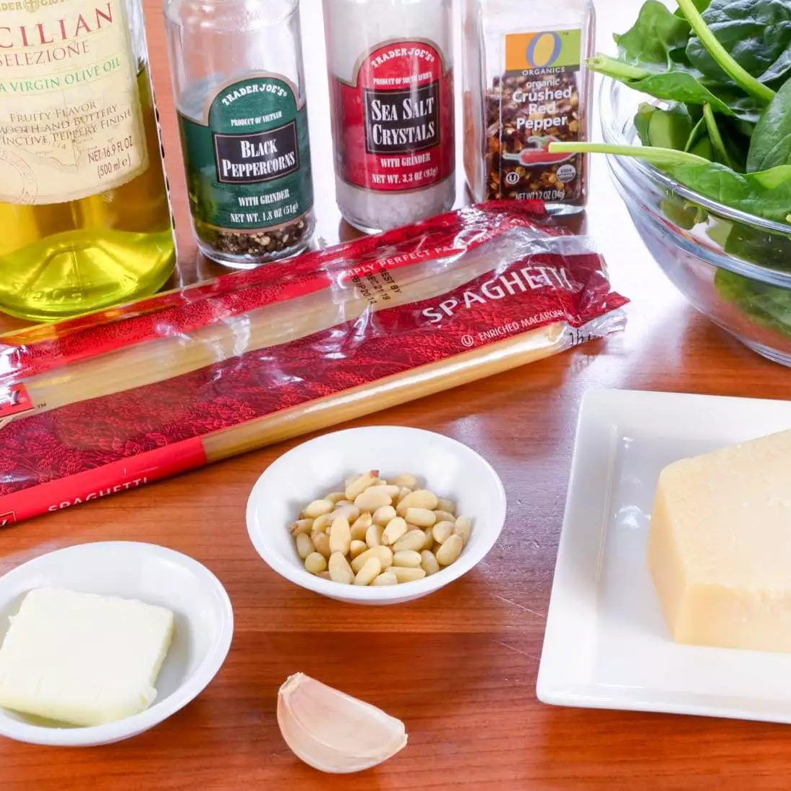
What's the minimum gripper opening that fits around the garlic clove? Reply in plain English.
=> The garlic clove is roughly 2.2 centimetres across.
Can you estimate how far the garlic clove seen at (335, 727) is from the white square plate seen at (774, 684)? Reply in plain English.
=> The vector from the white square plate seen at (774, 684) to the garlic clove seen at (335, 727) has a length of 12.6 centimetres.
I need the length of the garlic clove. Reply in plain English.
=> At its longest, the garlic clove measures roughly 3.6 centimetres.
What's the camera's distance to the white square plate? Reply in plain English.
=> In camera coordinates, the white square plate has a depth of 52.2 centimetres.
